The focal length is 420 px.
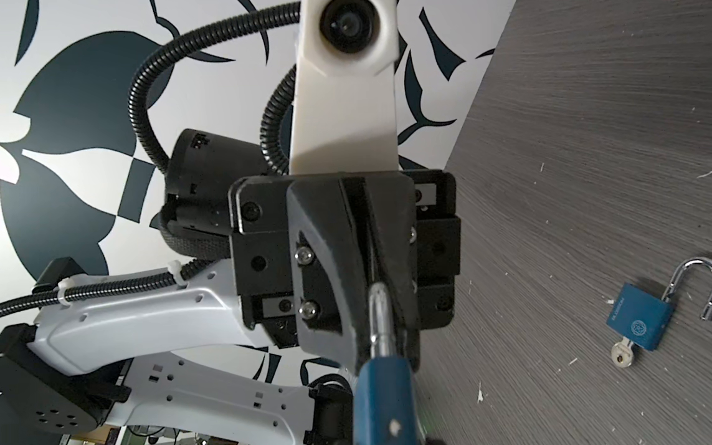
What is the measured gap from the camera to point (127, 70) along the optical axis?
64.7cm

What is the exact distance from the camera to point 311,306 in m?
0.162

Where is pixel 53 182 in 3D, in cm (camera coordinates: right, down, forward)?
(-45.2, -5.7, 67.5)

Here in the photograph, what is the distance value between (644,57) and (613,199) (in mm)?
132

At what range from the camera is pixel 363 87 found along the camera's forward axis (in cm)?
16.3

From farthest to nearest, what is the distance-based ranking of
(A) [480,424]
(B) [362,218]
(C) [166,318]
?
(A) [480,424] > (C) [166,318] > (B) [362,218]

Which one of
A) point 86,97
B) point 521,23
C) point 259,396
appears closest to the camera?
point 259,396

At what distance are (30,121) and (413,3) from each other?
59.6 cm

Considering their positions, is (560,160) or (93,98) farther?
(93,98)

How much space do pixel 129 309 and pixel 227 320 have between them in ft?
0.250

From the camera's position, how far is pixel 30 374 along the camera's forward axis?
342mm

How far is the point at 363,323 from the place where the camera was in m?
0.111

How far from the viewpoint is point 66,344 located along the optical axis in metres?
0.342

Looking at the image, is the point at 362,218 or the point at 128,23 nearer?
the point at 362,218

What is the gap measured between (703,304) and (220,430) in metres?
0.440

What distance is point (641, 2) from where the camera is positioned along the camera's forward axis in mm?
389

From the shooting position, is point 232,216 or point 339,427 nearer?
point 232,216

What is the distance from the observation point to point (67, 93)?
0.643m

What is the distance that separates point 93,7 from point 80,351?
0.484 meters

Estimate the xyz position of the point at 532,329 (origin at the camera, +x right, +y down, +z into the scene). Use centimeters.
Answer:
(17.5, 9.9, 39.7)

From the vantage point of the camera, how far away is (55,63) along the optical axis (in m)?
0.630

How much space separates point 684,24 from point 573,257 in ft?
0.686

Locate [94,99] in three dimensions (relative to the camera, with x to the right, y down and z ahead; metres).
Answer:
(-0.378, -0.169, 0.651)
